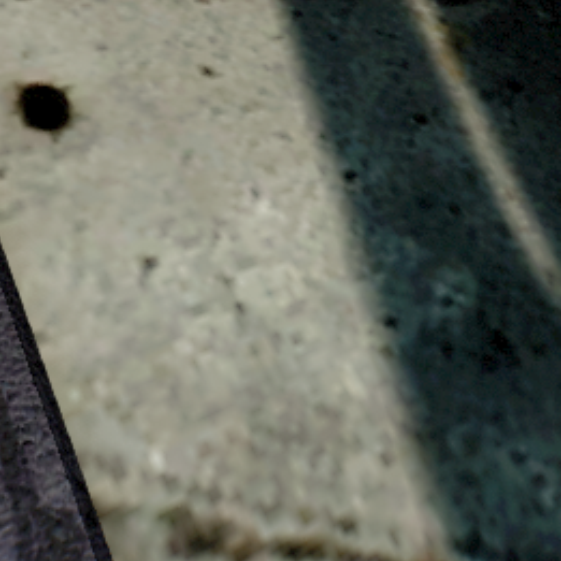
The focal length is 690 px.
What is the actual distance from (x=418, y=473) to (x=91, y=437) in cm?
70

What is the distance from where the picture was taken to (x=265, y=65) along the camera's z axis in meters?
2.06

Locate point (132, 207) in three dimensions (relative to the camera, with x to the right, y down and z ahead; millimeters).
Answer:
(-368, -192, 1713)

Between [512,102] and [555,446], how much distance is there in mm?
1150

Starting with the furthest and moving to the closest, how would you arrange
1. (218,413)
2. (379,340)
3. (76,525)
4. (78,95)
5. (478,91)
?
(478,91) → (78,95) → (379,340) → (218,413) → (76,525)

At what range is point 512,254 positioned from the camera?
194cm

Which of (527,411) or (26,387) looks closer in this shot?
(26,387)

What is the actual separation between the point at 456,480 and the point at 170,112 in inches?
46.3

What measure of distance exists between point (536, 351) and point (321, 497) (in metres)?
0.70

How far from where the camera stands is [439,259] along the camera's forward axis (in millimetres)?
1871

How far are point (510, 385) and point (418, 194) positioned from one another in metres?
0.57

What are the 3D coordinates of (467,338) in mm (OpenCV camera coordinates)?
(475, 133, 1774)

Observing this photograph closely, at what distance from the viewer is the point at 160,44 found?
2.00 metres

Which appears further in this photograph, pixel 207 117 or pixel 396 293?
pixel 207 117

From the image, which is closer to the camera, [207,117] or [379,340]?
[379,340]

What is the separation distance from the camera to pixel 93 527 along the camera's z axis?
1346 millimetres

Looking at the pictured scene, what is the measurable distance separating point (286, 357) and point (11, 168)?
2.67 feet

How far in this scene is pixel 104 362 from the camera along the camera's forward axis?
5.00 feet

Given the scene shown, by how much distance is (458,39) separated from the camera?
236cm

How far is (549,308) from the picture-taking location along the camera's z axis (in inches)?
74.1

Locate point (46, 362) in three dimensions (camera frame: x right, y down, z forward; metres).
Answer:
(-0.49, 0.16, 1.49)

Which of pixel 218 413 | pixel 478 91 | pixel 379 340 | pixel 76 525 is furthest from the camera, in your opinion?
pixel 478 91

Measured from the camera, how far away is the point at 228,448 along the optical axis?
1505mm
